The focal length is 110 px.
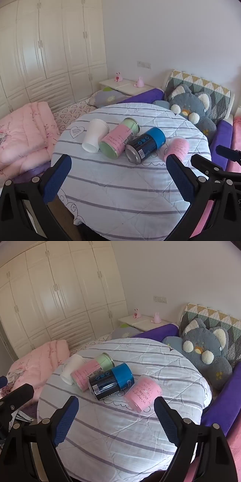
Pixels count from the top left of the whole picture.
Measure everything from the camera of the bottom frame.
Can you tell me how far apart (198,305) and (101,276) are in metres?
1.70

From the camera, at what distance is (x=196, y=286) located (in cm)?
74.6

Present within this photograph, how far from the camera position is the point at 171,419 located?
74 mm

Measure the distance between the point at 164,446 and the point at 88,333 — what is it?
6.983 ft

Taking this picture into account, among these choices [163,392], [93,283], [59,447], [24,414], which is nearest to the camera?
[59,447]

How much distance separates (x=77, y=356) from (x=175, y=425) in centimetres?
37.5

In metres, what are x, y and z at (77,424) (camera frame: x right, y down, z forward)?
(-0.106, 0.155, 0.236)

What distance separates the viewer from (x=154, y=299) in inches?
54.64

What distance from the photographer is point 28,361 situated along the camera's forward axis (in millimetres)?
1048

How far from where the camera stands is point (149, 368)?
362 millimetres

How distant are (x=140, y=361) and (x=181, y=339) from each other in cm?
64.0

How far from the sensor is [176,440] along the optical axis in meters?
0.06

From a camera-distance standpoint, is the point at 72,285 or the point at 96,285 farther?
the point at 96,285

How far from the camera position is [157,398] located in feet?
0.34

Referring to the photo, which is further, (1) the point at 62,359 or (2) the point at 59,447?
(1) the point at 62,359

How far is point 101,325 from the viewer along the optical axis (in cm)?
209.2

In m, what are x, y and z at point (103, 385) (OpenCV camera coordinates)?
(-0.041, 0.058, 0.272)
